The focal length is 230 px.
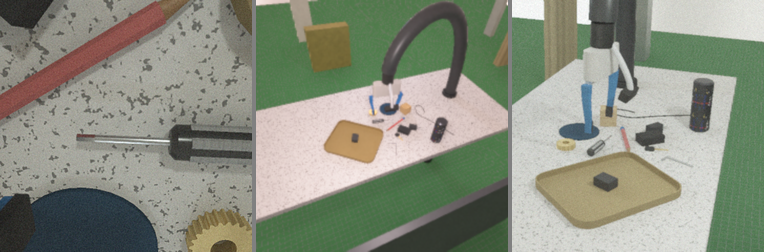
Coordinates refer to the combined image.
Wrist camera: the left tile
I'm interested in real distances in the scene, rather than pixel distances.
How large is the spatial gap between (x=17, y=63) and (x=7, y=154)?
5.5 cm

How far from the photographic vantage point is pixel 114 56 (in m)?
0.121

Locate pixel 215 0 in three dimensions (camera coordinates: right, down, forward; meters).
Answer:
(0.044, -0.061, 0.109)

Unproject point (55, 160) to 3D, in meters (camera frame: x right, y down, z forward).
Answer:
(-0.043, 0.021, 0.144)

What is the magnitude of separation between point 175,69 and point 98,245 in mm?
128

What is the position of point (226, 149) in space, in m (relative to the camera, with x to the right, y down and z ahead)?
(0.051, 0.012, 0.113)

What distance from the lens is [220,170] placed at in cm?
14.0

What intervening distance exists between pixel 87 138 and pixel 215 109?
73 mm

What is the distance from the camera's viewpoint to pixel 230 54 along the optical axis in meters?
0.117

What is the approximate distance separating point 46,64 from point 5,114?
0.035 m

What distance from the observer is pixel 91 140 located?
0.408 ft

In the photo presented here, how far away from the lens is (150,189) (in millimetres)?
147

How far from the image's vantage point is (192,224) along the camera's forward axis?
0.151 m

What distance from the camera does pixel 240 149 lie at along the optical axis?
0.112 metres

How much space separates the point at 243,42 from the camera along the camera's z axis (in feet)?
0.375

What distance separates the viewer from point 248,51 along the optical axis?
11.6 cm
